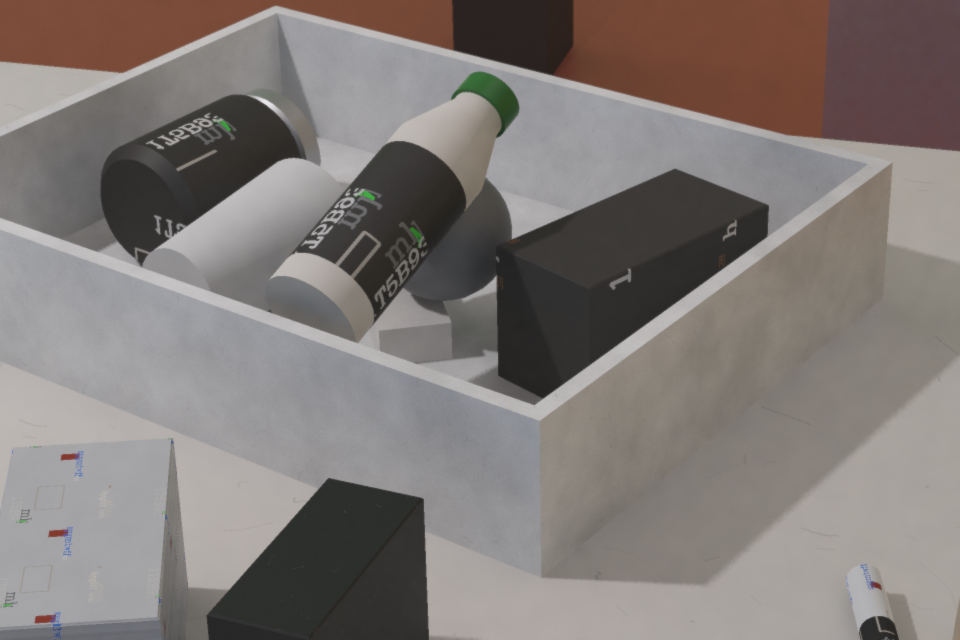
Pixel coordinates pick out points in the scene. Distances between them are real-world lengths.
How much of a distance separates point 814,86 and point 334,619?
2853mm

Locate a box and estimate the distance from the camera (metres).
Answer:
(612, 272), 1.000 metres

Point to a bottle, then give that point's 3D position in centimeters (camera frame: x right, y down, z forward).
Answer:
[393, 213], at (-3.8, -4.7, 98.4)

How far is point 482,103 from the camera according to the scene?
103.8 centimetres

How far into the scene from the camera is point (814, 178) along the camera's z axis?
3.656ft

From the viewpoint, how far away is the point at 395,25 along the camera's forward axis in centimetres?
381.3

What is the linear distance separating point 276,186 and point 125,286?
0.121 metres

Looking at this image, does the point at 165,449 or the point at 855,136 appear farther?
the point at 855,136

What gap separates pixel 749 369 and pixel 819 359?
6.3 cm

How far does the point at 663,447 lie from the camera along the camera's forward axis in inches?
38.41

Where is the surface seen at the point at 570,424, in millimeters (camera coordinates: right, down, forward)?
(37, 42, 903)

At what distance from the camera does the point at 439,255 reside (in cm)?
104.9

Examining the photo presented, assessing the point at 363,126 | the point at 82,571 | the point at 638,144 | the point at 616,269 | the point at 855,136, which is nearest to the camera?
the point at 82,571

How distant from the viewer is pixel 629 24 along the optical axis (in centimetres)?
379.4

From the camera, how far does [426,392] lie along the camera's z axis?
36.03 inches

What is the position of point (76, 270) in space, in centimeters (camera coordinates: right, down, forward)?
(-18.5, -2.3, 102.4)

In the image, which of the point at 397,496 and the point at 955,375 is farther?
the point at 955,375

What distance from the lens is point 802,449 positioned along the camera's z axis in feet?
3.287

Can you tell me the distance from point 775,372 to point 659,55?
8.732 feet
